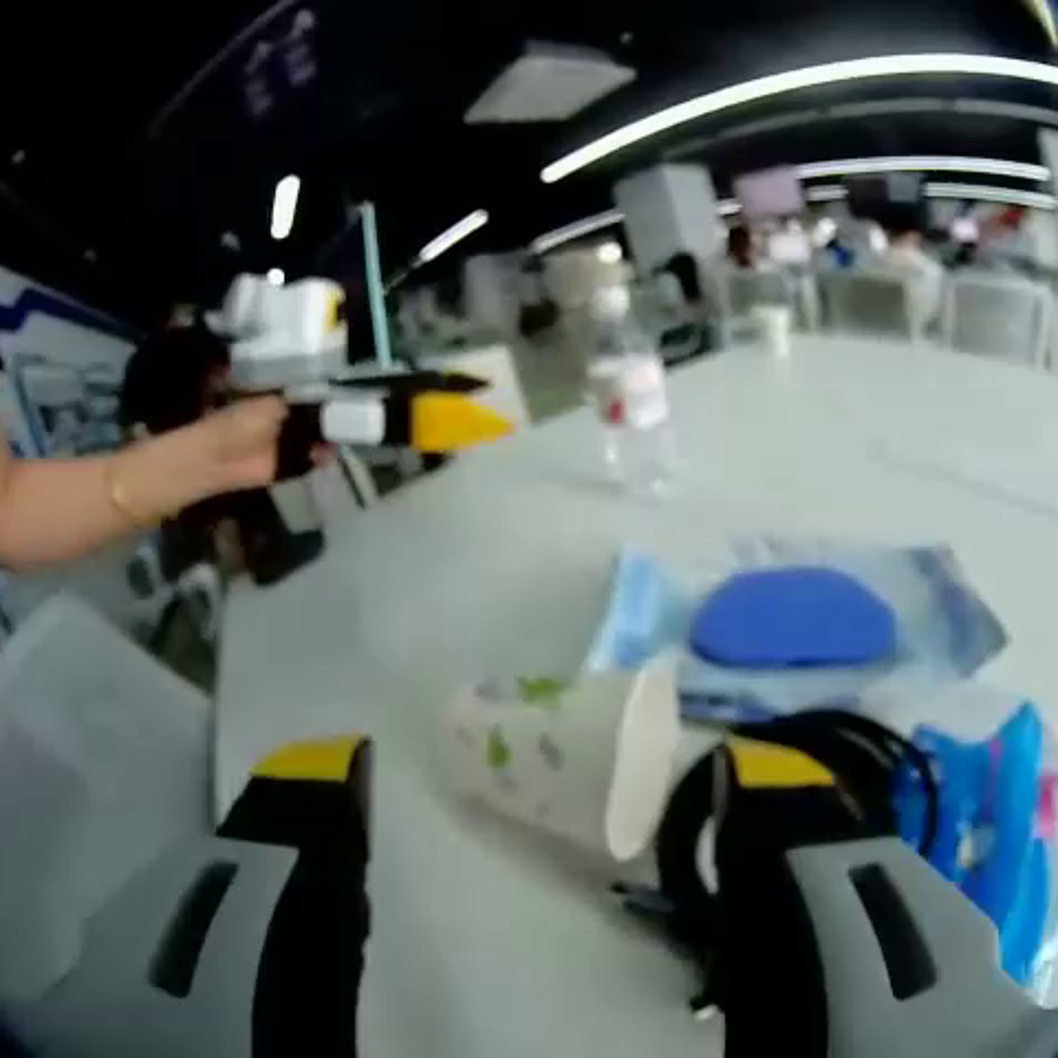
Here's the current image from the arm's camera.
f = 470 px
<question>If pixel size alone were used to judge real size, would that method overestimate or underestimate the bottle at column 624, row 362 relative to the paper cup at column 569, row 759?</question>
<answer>Underestimate.</answer>
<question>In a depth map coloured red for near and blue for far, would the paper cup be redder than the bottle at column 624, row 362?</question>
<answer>Yes.</answer>
